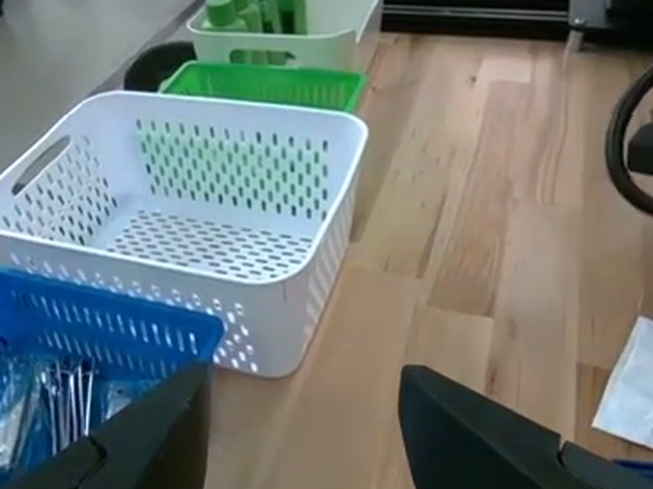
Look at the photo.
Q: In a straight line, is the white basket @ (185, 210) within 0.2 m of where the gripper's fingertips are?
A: no
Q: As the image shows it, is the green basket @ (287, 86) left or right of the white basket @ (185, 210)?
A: right
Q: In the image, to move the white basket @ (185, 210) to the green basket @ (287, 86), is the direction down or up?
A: up
